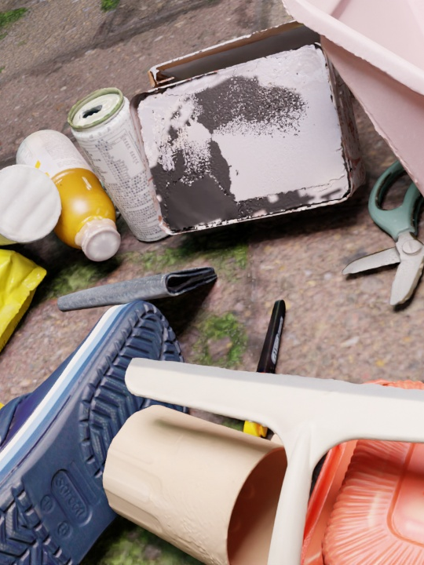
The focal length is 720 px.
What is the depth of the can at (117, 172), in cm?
67.9
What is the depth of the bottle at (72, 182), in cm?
73.5
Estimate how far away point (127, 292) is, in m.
0.596
